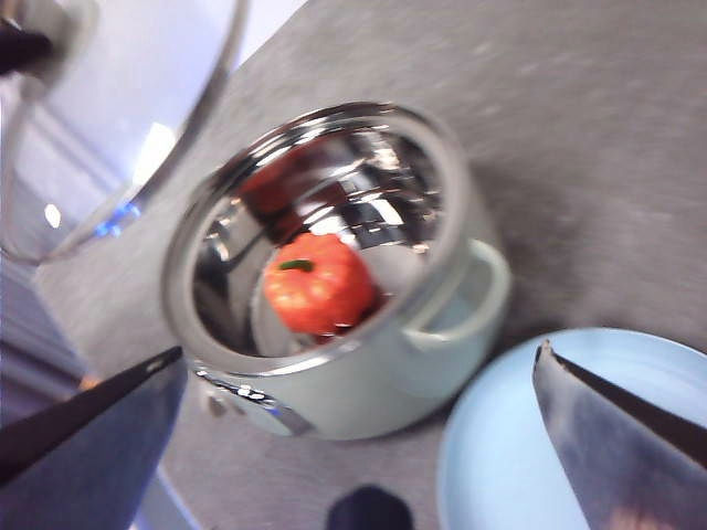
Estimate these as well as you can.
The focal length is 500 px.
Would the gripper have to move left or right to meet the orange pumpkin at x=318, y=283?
left

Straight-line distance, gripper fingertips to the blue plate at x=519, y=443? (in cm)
24.1

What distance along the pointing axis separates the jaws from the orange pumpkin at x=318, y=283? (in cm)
20.6

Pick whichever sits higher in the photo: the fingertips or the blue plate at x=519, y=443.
the fingertips

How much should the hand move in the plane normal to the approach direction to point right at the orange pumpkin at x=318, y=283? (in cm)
left by 3.0, down by 6.7

